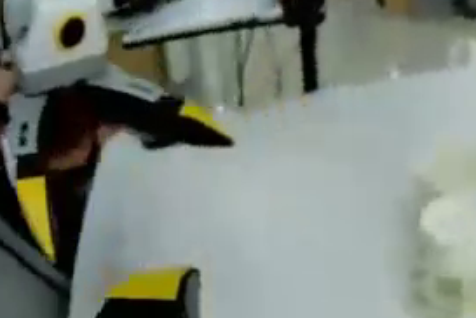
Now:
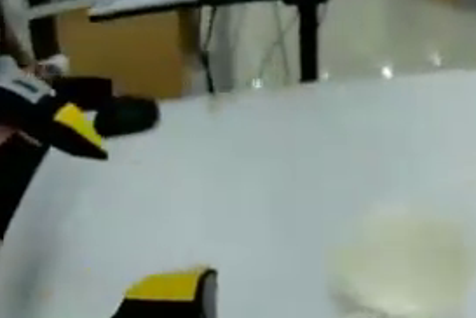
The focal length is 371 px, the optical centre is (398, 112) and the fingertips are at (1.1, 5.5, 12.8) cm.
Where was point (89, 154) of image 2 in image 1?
[219, 143]
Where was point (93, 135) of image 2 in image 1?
[220, 127]
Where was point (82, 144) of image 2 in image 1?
[211, 135]
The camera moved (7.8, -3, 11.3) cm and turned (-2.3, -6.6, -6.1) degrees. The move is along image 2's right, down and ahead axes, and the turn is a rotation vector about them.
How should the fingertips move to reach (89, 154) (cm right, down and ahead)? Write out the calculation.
Same point in image 1: (219, 143)
Lens distortion: too large to triangulate
Depth by eye ≈ 17.2 cm
Right of the camera ≈ -19.5 cm
Down from the camera ≈ 2.7 cm
From the fingertips = (right, down, depth) − fingertips = (-19.5, 2.7, 17.2) − (1.1, 5.5, 12.8) = (-20.6, -2.8, 4.4) cm
Would the fingertips close on that exact spot? no
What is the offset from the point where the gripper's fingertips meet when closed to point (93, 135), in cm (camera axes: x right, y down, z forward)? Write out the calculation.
Same point in image 1: (220, 127)
Lens distortion: too large to triangulate
Depth by eye ≈ 17.2 cm
Right of the camera ≈ -19.0 cm
Down from the camera ≈ 1.5 cm
From the fingertips = (right, down, depth) − fingertips = (-19.0, 1.5, 17.2) − (1.1, 5.5, 12.8) = (-20.1, -4.0, 4.4) cm
Would the fingertips close on that exact spot? no
